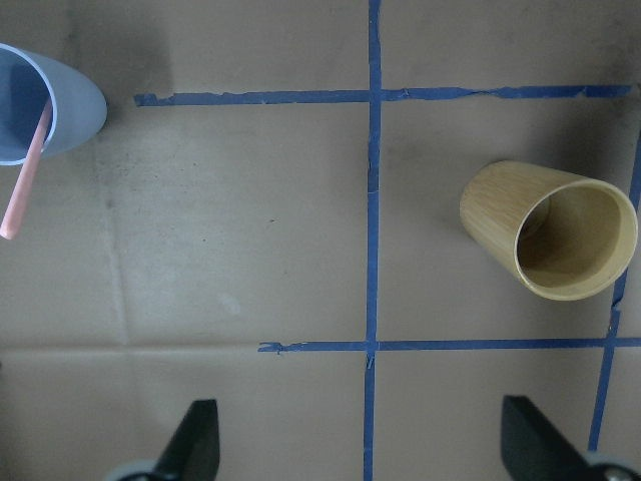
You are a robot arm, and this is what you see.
30 in: is the tan wooden cup @ column 550, row 230 farther than that from the camera? no
distance from camera to point column 100, row 152? That's 16.3 in.
does point column 35, row 348 exceed 12 in in distance from the camera yes
Estimate the distance between the camera and point column 501, row 54. 15.3 in, roughly.
Could you estimate how far point column 504, row 390 is from the camera? About 18.6 in.
